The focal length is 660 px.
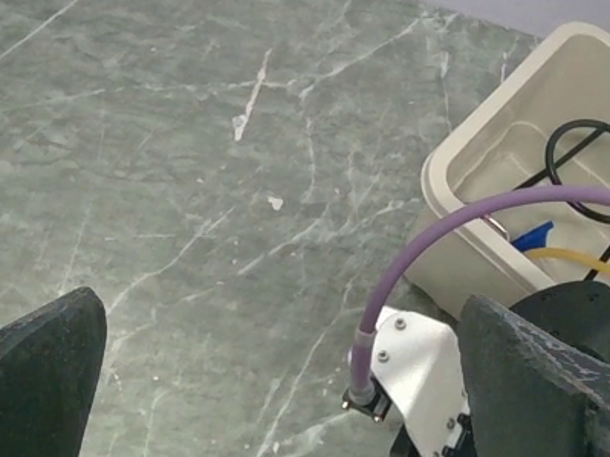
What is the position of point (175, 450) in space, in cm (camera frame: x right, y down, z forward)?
(-8.7, 14.9, 44.2)

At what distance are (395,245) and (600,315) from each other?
28.6 cm

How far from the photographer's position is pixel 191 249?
0.506m

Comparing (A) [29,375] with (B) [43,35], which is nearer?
(A) [29,375]

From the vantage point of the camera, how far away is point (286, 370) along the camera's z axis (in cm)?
47.9

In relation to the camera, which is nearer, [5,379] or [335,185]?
[5,379]

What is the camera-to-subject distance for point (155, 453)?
1.442ft

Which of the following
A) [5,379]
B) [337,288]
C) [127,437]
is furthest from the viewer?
[337,288]

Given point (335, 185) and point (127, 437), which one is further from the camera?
point (335, 185)

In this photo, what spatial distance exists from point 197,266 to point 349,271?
4.65 inches

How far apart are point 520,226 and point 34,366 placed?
19.91 inches

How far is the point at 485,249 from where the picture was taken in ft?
1.272

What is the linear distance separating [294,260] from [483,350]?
39.1 cm

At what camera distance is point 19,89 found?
53.9 centimetres

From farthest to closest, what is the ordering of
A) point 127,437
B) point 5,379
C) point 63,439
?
point 127,437
point 63,439
point 5,379

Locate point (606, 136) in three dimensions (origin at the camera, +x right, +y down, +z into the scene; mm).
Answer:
(241, -74, 526)

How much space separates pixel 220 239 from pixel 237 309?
0.058 m

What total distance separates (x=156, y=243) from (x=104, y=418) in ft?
0.434

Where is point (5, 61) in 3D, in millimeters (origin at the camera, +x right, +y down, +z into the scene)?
(-250, -139, 547)

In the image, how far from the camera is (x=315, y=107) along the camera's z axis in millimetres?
584

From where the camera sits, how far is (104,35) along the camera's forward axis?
0.577 meters

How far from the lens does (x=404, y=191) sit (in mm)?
564

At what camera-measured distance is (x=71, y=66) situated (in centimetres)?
55.7
